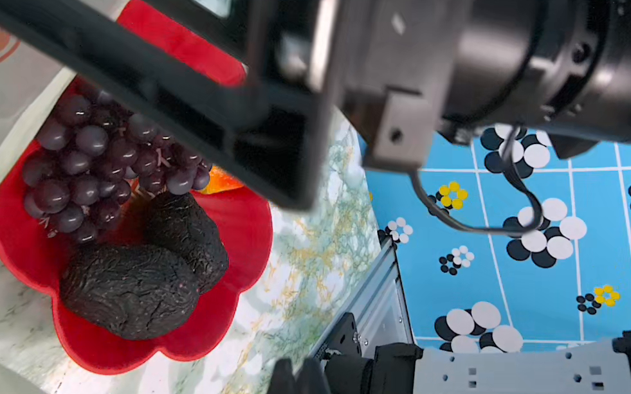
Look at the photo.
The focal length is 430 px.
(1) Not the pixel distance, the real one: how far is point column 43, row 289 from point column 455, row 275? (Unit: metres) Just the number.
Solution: 0.697
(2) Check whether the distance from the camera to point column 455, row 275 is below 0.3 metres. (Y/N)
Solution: N
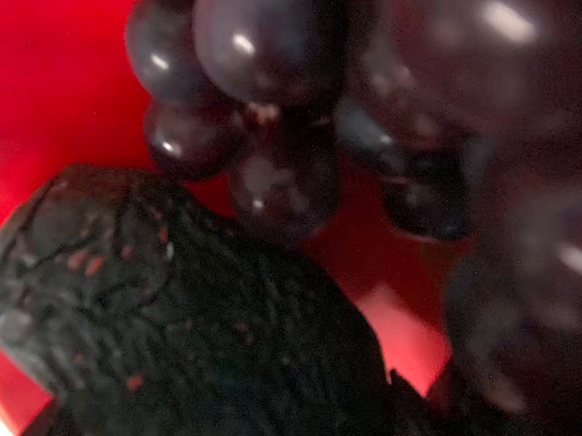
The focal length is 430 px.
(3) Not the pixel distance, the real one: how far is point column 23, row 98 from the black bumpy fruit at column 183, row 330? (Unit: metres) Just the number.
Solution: 0.049
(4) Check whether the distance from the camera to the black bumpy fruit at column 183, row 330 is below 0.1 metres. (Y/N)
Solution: Y
